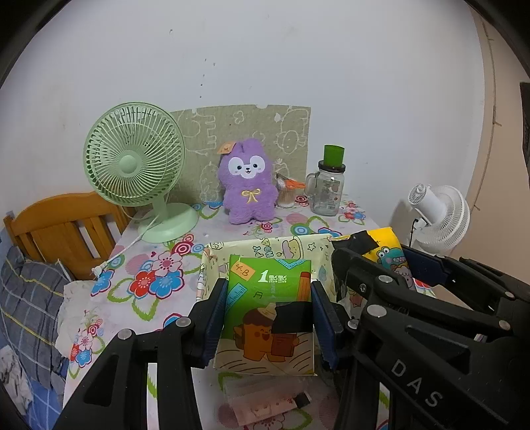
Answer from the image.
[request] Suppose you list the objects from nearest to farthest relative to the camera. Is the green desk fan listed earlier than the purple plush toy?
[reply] Yes.
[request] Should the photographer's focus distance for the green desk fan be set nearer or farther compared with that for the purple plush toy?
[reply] Nearer.
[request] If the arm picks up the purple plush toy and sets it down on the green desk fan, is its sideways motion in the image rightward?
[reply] No.
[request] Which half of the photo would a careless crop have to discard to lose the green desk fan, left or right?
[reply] Left.
